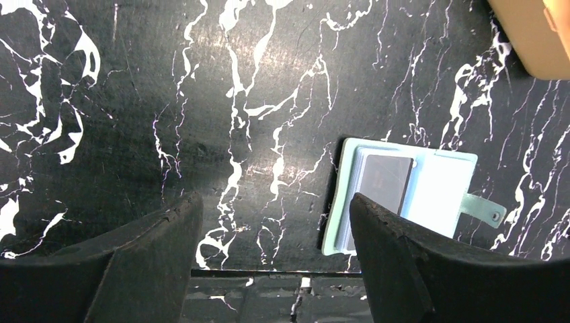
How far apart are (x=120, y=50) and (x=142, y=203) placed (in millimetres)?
98

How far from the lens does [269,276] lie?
0.252 m

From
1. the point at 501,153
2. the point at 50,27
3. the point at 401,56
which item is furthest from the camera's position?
the point at 501,153

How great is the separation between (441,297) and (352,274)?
23.4 cm

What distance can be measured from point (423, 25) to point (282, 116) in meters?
0.143

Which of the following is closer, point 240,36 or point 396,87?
point 240,36

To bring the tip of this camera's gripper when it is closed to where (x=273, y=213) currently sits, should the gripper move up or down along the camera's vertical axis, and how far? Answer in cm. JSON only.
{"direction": "down", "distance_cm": 2.2}

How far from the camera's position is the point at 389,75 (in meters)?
0.239

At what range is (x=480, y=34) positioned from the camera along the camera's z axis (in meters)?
0.260

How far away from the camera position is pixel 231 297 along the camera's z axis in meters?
0.245

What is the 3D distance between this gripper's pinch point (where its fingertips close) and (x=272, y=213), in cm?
8.8

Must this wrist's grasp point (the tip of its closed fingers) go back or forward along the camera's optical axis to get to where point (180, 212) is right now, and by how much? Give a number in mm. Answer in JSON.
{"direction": "back", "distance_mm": 32}

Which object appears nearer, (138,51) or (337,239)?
(138,51)

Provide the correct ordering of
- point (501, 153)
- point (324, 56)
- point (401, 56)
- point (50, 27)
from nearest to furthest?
point (50, 27) → point (324, 56) → point (401, 56) → point (501, 153)

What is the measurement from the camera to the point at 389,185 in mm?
250

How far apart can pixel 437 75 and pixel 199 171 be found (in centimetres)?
22.1

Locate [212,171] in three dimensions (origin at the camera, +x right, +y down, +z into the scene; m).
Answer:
(-0.048, 0.005, 0.210)

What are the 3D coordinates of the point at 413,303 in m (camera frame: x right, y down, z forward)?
(0.037, 0.038, 0.079)

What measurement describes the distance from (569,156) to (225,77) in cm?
42.7

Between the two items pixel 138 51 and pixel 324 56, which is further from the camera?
pixel 324 56

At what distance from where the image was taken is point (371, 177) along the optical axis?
24.0 cm

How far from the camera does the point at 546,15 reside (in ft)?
0.740

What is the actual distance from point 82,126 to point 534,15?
1.131ft

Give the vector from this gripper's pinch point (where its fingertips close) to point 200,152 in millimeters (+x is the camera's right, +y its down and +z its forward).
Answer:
(-53, -26, 54)

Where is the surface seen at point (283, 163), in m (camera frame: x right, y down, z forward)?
(0.003, -0.001, 0.227)

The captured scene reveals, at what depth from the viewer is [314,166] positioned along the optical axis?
0.237 m

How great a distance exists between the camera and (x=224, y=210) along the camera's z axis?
0.220 metres
